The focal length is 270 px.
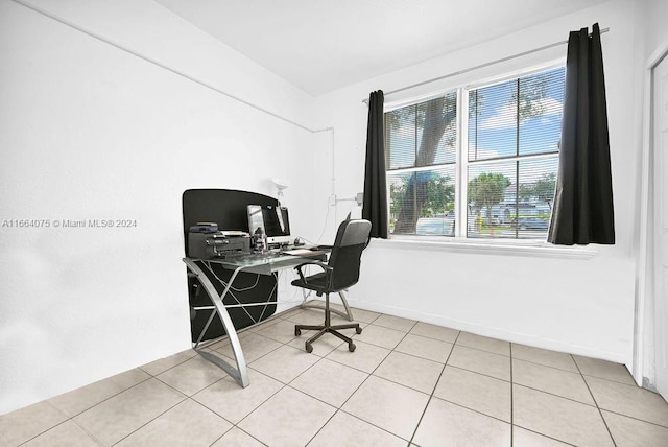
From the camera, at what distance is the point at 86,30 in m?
1.77

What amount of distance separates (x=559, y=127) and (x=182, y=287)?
3536 mm

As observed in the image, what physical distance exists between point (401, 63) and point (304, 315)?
3.09 m

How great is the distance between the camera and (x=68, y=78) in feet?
5.68

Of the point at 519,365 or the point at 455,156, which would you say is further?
the point at 455,156

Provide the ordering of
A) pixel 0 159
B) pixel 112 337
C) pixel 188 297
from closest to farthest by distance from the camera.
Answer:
pixel 0 159 < pixel 112 337 < pixel 188 297

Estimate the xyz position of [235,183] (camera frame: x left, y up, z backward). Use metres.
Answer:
(1.02, 0.41, -2.75)

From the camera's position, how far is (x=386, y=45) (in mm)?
2650

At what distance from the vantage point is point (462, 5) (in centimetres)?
213

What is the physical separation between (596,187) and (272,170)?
2.98 m

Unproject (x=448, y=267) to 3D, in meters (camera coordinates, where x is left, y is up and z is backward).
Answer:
(-1.20, -0.46, -2.80)

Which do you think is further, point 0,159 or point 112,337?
point 112,337

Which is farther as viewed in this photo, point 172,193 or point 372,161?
point 372,161

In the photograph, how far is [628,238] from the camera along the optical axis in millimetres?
2047

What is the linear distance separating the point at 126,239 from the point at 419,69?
322cm

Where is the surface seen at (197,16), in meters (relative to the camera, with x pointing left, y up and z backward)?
(1.14, 1.74, -2.24)

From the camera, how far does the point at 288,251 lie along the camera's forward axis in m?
2.40

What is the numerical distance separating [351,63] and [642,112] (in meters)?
2.47

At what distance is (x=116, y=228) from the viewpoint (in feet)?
6.39

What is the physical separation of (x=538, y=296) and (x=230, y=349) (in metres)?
2.77

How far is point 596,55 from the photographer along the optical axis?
202 cm

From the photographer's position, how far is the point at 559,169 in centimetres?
214

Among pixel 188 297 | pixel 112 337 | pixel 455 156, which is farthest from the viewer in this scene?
pixel 455 156
